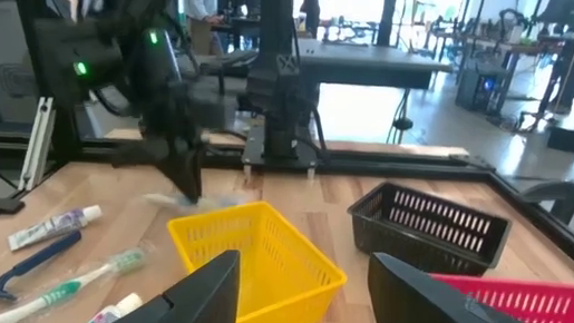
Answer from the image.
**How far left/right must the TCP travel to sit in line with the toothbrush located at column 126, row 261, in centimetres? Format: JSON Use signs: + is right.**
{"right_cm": -17.1}

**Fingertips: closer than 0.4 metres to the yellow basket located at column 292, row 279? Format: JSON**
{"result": true}

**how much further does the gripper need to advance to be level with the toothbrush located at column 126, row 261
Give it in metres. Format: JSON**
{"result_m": 0.240}

